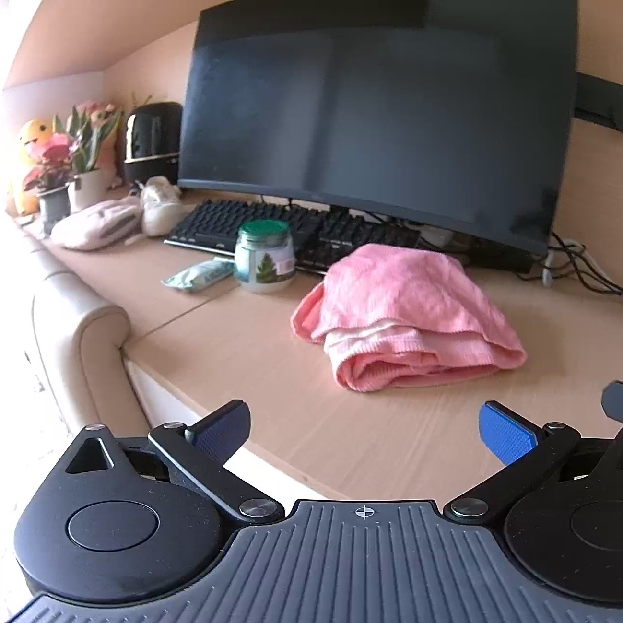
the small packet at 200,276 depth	45.5 cm
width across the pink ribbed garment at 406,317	21.4 cm
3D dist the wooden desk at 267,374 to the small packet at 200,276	21.2 cm
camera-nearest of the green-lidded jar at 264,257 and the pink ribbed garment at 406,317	The pink ribbed garment
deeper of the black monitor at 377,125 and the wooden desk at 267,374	The black monitor
